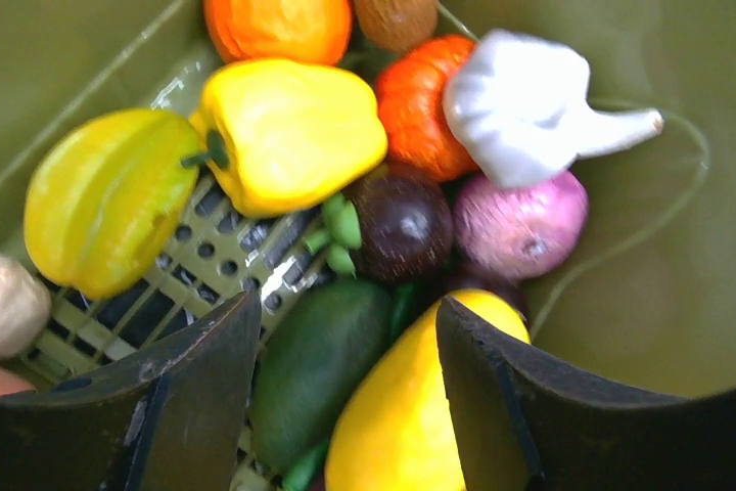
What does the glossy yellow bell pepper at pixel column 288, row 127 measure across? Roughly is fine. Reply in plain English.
I'd say 88 millimetres.

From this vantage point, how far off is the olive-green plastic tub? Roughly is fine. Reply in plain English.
About 196 millimetres.

